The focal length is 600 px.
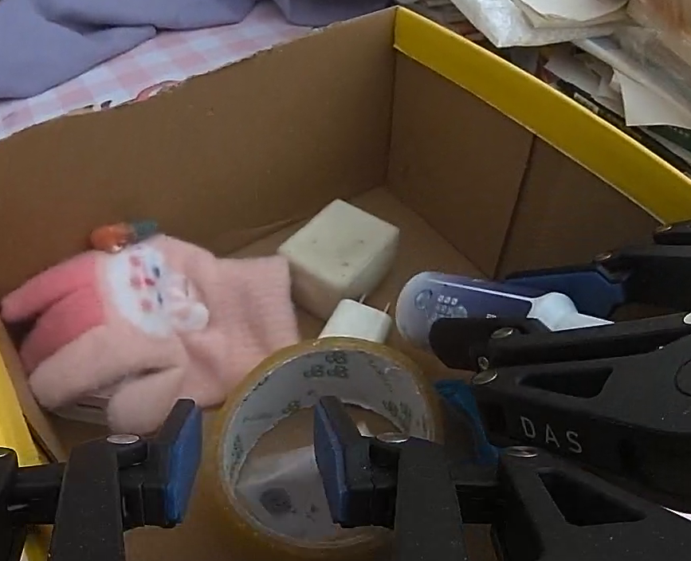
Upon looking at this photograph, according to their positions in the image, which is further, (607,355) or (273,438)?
(273,438)

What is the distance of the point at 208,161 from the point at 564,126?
16.1 centimetres

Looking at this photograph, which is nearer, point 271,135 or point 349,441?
point 349,441

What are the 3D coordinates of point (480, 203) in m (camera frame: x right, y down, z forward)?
(0.069, -0.038, 0.294)

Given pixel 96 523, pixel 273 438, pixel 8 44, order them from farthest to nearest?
pixel 8 44, pixel 273 438, pixel 96 523

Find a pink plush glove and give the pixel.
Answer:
(140,310)

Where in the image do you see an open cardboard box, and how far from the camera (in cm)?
(539, 95), 23.4 cm

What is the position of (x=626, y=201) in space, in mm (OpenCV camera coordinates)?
(114, -31, 221)

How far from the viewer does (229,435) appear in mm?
202

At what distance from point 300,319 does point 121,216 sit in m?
0.096

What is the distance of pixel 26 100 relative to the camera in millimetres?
429

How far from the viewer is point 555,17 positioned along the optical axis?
0.407 meters

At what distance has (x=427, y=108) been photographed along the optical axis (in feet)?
0.971

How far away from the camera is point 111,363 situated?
215mm

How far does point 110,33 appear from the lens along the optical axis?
1.573 ft

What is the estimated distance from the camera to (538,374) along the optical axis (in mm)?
137

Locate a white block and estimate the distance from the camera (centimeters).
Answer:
(339, 250), 28.3 centimeters

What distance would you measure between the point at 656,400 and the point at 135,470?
0.319ft

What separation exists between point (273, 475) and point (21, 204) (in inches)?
5.96

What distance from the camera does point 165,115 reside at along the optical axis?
0.782 ft

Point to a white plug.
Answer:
[355, 322]

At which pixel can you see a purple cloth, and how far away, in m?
[68, 39], 0.448 m
